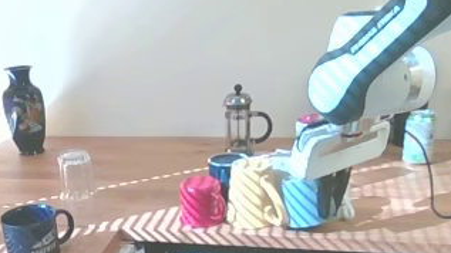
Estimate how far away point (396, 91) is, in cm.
75.4
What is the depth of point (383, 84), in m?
0.744
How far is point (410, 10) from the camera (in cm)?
63.1
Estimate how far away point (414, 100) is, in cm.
77.5
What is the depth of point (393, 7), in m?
0.649
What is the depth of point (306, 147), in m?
0.883
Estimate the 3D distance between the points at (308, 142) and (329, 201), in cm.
15.0
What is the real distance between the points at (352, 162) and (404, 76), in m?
0.223
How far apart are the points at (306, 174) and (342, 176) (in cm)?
10.3
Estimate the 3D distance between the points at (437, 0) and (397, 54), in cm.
7.5
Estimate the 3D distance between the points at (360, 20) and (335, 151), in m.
0.207
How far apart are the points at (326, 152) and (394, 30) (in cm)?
28.3
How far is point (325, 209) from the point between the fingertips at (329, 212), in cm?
1.3
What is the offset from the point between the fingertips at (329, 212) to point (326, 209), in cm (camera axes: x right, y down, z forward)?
-0.8, -0.5, -1.1
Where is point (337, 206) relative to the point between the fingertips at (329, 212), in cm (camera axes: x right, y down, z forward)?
1.1, -1.0, -1.3
